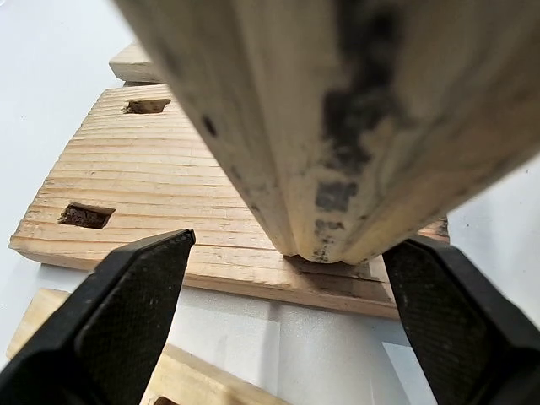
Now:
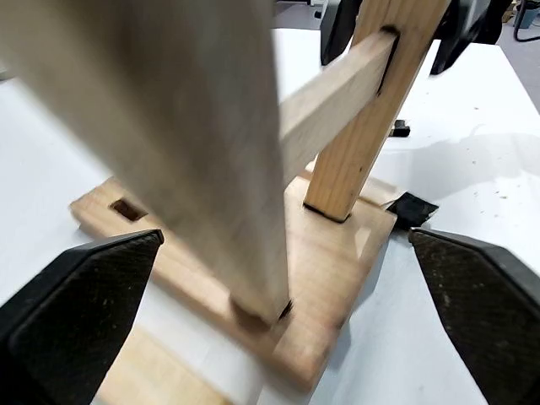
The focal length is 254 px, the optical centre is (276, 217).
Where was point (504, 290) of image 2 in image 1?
on the gripper
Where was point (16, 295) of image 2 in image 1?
on the gripper
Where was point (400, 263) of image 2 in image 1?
hidden
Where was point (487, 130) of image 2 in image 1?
out of view
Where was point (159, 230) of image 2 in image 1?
on the gripper
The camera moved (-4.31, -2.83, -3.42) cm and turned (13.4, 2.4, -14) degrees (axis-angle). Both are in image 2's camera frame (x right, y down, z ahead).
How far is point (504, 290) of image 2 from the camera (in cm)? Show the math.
Match in image 1: it moves with the camera, so can't triangulate
Estimated depth ≈ 5.6 cm
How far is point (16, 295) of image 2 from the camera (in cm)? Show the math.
Match in image 1: it moves with the camera, so can't triangulate
Estimated depth ≈ 5.2 cm
